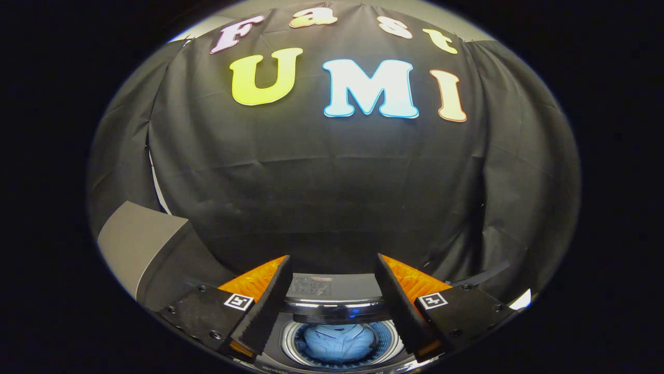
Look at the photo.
Comparing how far the top-loading washing machine at (332, 290) and the small square black-and-white marker at (238, 302) are from the camera, the farther is the top-loading washing machine.
The black cloth wall at (332, 197) has a depth from the camera of 68.6 centimetres.
In terms of distance to the camera, between pixel (339, 222) and pixel (340, 147) the larger belongs to pixel (339, 222).
Of pixel (399, 188) and pixel (274, 257), the lower depth value goes to pixel (399, 188).
The actual distance between the black cloth wall at (332, 197) and the small square black-and-white marker at (238, 302) is close to 62.9 centimetres.
Pixel (456, 241) lies at roughly 78.4 centimetres from the camera.
The distance from the camera to pixel (388, 240) is 78.0 centimetres.
Looking through the camera, pixel (306, 214) is about 71.9 centimetres away.
